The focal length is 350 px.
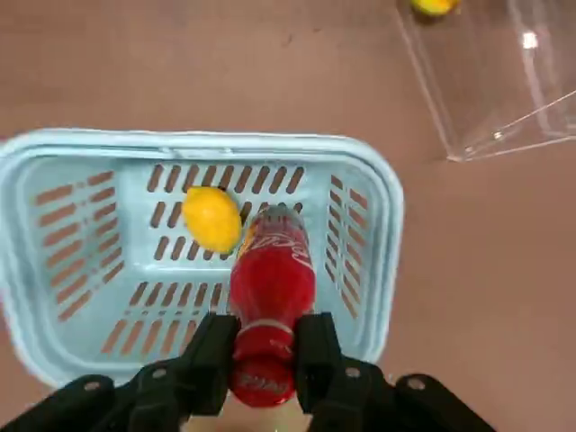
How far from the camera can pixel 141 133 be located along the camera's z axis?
0.251 m

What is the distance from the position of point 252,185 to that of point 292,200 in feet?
0.178

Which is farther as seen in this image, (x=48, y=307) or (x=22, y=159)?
(x=48, y=307)

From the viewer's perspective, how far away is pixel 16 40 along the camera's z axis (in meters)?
0.380

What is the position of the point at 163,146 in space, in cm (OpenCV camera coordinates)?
(-9.3, -5.3, 25.2)

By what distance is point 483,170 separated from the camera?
0.456 m

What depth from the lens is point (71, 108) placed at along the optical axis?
404mm

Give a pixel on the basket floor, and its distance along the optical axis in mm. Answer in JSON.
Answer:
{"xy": [135, 306], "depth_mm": 407}

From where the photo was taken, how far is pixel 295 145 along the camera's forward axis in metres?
0.257

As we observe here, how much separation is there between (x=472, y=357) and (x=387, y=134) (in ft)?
1.269

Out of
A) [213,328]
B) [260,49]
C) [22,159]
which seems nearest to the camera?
[213,328]

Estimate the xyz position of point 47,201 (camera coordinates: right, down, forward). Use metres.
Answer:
(-0.211, -0.016, 0.300)

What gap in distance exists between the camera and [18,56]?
1.260ft

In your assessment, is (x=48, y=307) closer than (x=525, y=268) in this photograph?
Yes

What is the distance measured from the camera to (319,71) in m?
0.408

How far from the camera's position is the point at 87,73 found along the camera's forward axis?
394 mm

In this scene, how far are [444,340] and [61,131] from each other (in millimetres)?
557

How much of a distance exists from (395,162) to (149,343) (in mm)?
356

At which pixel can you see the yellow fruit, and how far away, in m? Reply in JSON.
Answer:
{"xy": [211, 219], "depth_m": 0.396}

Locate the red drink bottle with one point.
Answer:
[271, 280]
